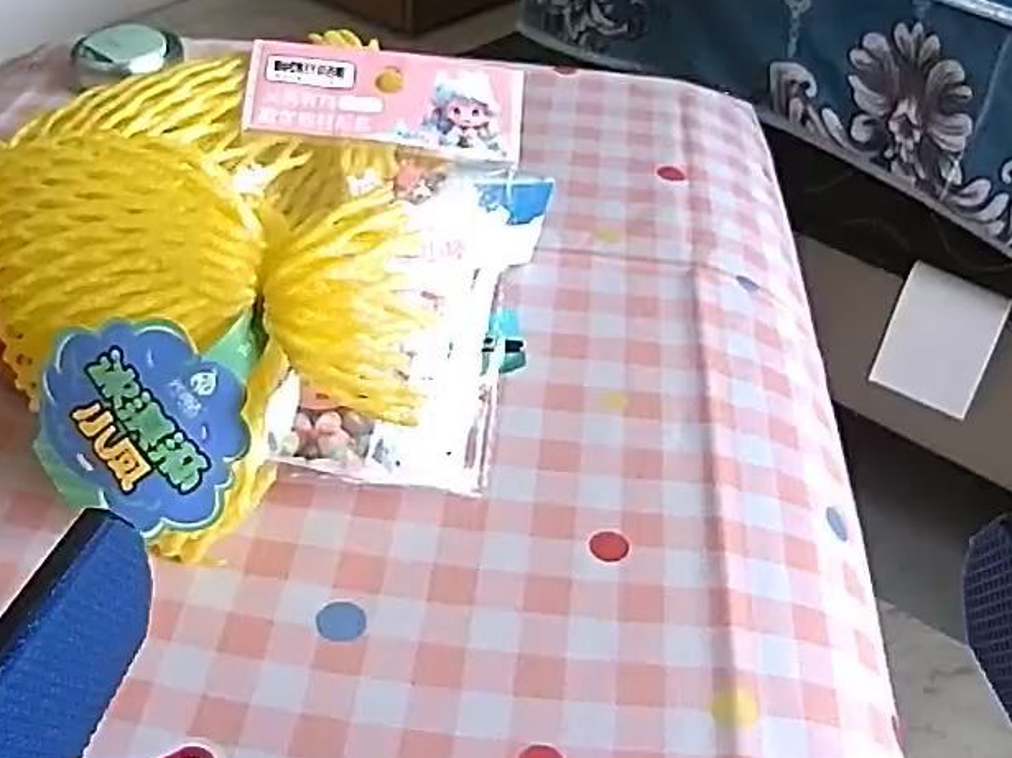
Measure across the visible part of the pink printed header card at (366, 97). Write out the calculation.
True size ≈ 9.2 cm
Opposite edges: (248, 83), (521, 117)
Size in pixels = √((521 − 248)² + (117 − 83)²) = 275 px
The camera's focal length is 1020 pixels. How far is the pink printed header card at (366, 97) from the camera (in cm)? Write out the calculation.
Depth = focal length × true size / size in pixels = 1020 × 9.2 / 275 = 34.1 cm
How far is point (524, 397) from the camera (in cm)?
37.2
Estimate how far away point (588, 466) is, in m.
0.344
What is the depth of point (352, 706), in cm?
25.7
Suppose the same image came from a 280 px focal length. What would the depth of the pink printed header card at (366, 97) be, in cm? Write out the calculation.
Depth = focal length × true size / size in pixels = 280 × 9.2 / 275 = 9.4 cm
